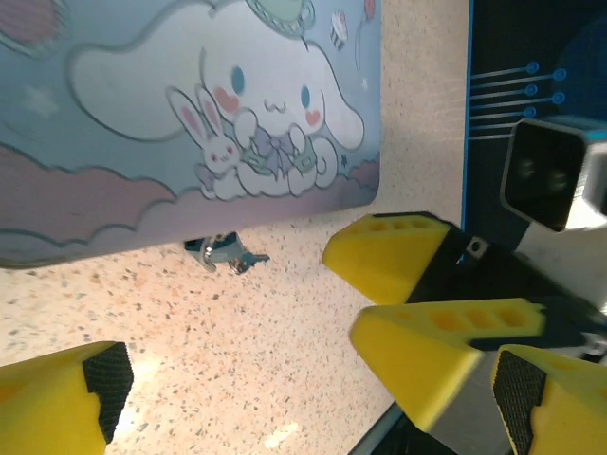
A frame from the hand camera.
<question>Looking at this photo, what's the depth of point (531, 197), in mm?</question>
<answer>About 162 millimetres</answer>
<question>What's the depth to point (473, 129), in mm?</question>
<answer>About 678 millimetres</answer>
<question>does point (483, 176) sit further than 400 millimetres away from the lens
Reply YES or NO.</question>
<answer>YES</answer>
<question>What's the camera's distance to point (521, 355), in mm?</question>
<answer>About 81 millimetres</answer>
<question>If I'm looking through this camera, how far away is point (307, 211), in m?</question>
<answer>About 0.146 metres</answer>
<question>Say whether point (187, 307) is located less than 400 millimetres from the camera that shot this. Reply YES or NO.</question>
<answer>YES</answer>
